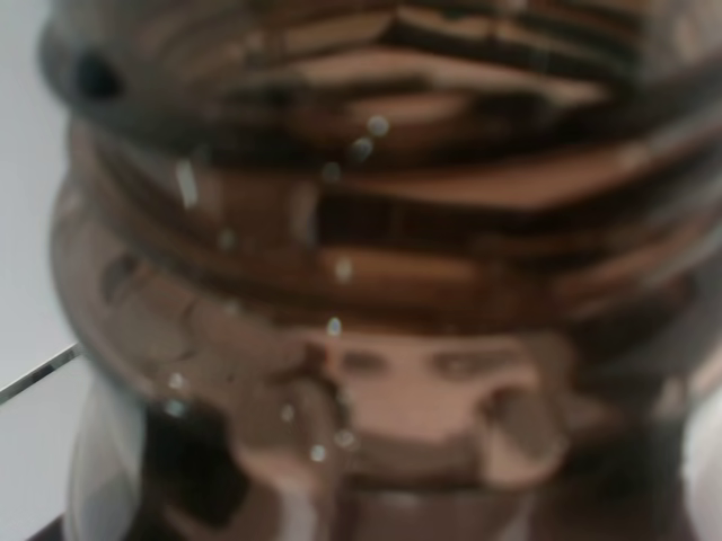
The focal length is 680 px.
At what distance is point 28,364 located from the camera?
349 mm

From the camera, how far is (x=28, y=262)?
0.347 m

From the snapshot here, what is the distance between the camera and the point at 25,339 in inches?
13.75
